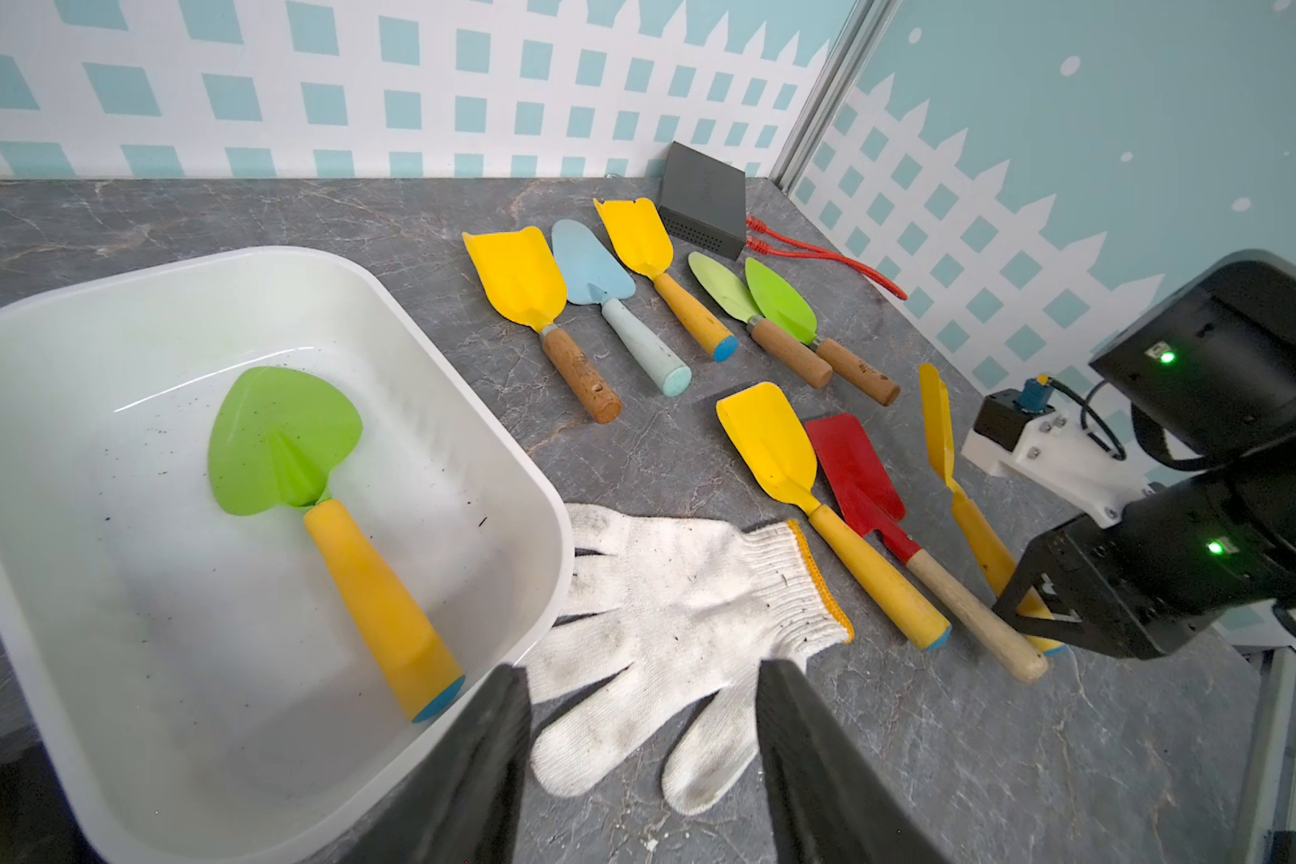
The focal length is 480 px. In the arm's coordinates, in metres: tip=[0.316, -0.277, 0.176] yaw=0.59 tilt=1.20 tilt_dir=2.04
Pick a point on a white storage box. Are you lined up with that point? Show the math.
White storage box: pixel (522, 479)
Going straight down, the gripper lands at: (528, 788)
Error right in the picture ≈ -0.026 m
Error up in the picture ≈ 0.107 m
Picture right, in the arm's axes = (cos(yaw), sin(yaw)) = (cos(0.59), sin(0.59)) = (0.831, 0.556)
Picture up, in the arm's axes = (-sin(yaw), cos(yaw)) = (-0.556, 0.831)
Move = error right × picture right + error up × picture up = -0.026 × (0.831, 0.556) + 0.107 × (-0.556, 0.831) = (-0.081, 0.074) m
Target = tip + move = (0.316, -0.277) + (-0.081, 0.074) = (0.235, -0.203) m
Length of the move = √((-0.081)² + 0.074²) = 0.110 m
Lined up (within 0.02 m)? 0.110 ≥ 0.02, so no
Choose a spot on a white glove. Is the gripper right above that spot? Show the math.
White glove: pixel (685, 591)
Going straight down, the gripper lands at: (528, 788)
Error right in the picture ≈ 0.080 m
Error up in the picture ≈ 0.090 m
Picture right, in the arm's axes = (cos(yaw), sin(yaw)) = (cos(0.59), sin(0.59)) = (0.831, 0.556)
Picture up, in the arm's axes = (-sin(yaw), cos(yaw)) = (-0.556, 0.831)
Move = error right × picture right + error up × picture up = 0.080 × (0.831, 0.556) + 0.090 × (-0.556, 0.831) = (0.016, 0.119) m
Target = tip + move = (0.316, -0.277) + (0.016, 0.119) = (0.332, -0.158) m
Length of the move = √(0.016² + 0.119²) = 0.120 m
Lined up (within 0.02 m)? 0.120 ≥ 0.02, so no
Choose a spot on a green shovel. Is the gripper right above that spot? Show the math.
Green shovel: pixel (286, 438)
Going straight down, the gripper lands at: (528, 788)
Error right in the picture ≈ -0.141 m
Error up in the picture ≈ 0.125 m
Picture right, in the arm's axes = (cos(yaw), sin(yaw)) = (cos(0.59), sin(0.59)) = (0.831, 0.556)
Picture up, in the arm's axes = (-sin(yaw), cos(yaw)) = (-0.556, 0.831)
Move = error right × picture right + error up × picture up = -0.141 × (0.831, 0.556) + 0.125 × (-0.556, 0.831) = (-0.187, 0.025) m
Target = tip + move = (0.316, -0.277) + (-0.187, 0.025) = (0.129, -0.252) m
Length of the move = √((-0.187)² + 0.025²) = 0.189 m
Lined up (within 0.02 m)? 0.189 ≥ 0.02, so no
